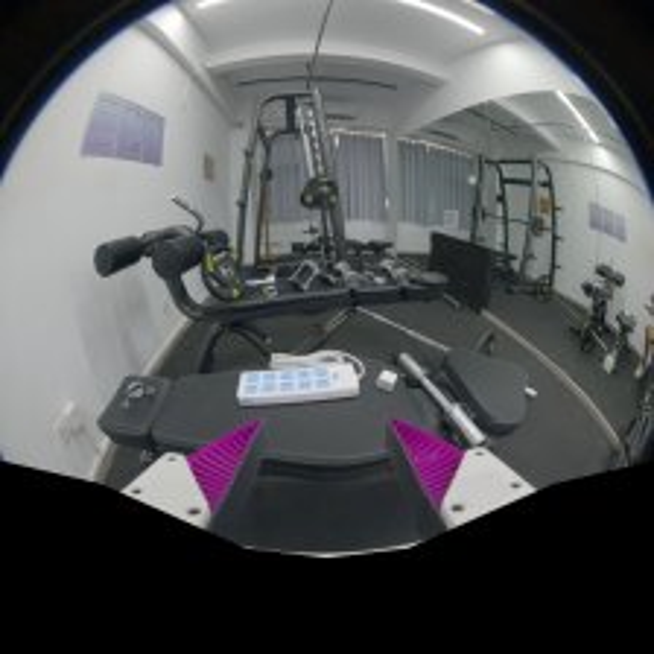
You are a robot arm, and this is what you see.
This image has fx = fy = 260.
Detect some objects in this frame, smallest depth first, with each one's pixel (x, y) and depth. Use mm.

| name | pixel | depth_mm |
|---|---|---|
| white power strip | [313, 383] | 612 |
| small white adapter | [386, 378] | 620 |
| black flat panel | [468, 270] | 2439 |
| gray curtain | [287, 162] | 3820 |
| gray curtain | [360, 159] | 4011 |
| gray curtain | [433, 179] | 4286 |

